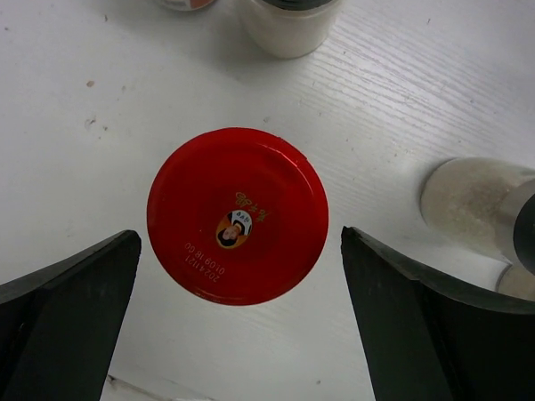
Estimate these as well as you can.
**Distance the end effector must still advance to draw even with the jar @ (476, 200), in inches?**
1.4

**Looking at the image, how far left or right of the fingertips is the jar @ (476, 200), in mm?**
129 to the right

